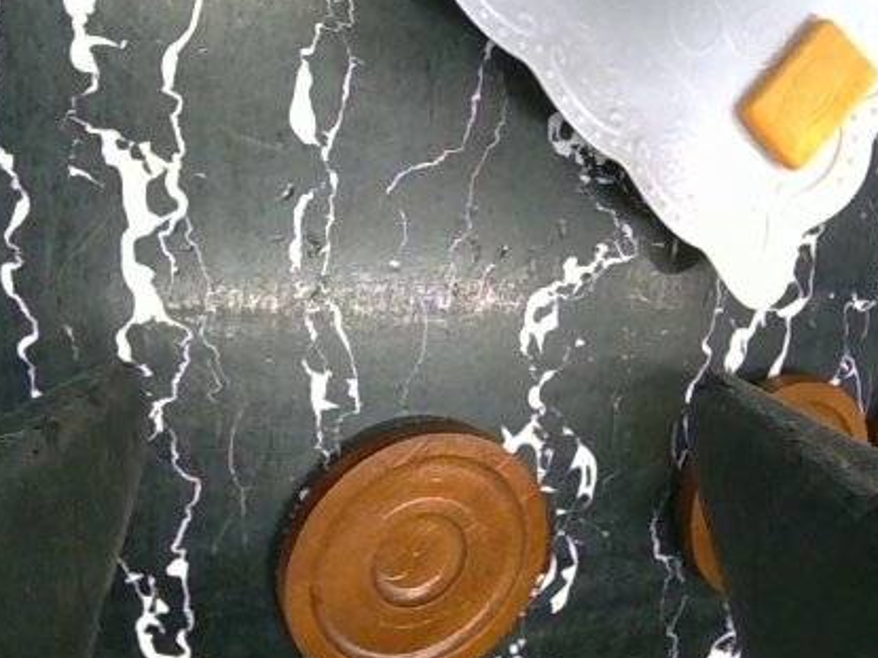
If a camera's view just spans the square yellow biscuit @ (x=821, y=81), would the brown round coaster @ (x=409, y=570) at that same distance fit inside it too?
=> No.
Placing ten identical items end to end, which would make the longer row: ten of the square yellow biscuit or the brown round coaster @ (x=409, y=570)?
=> The brown round coaster.
